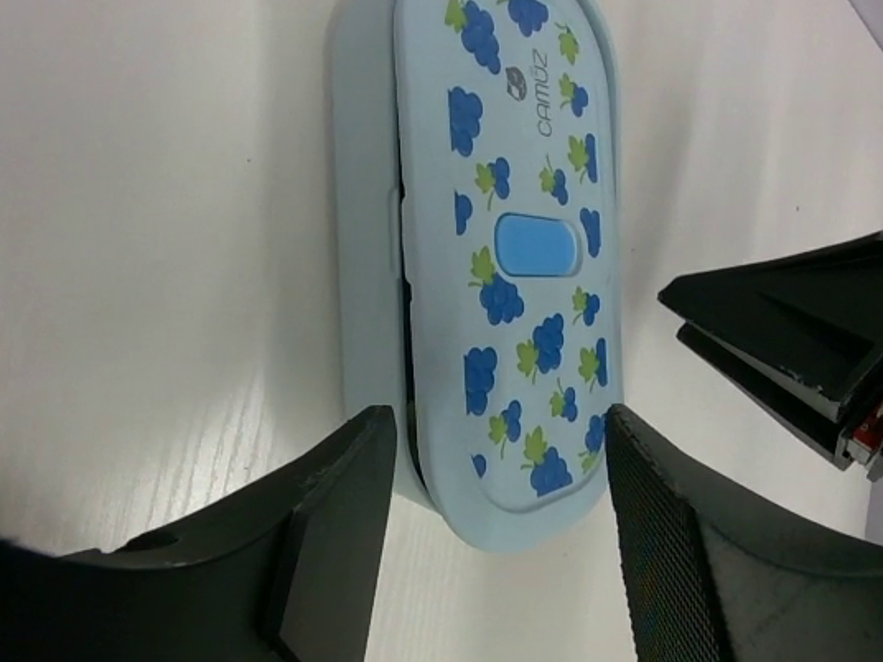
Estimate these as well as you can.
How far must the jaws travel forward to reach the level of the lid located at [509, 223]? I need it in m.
0.074
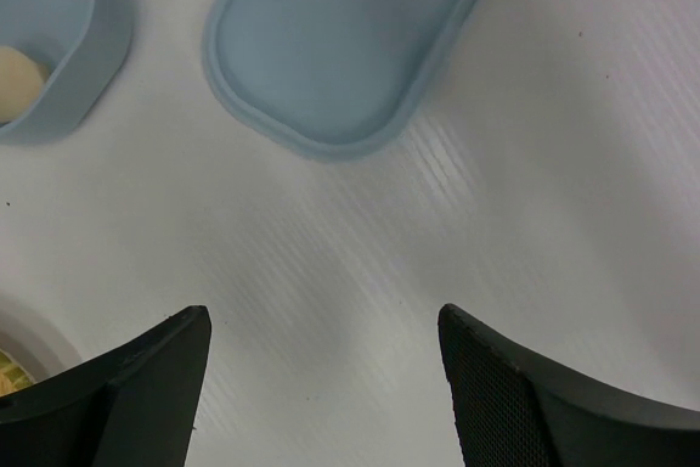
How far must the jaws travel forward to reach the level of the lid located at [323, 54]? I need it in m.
0.129
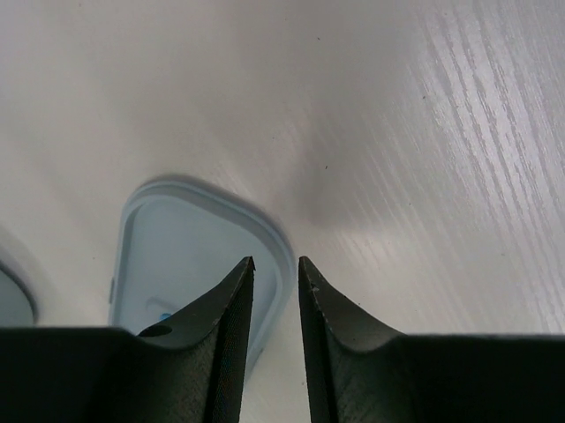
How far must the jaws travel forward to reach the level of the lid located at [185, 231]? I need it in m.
0.033
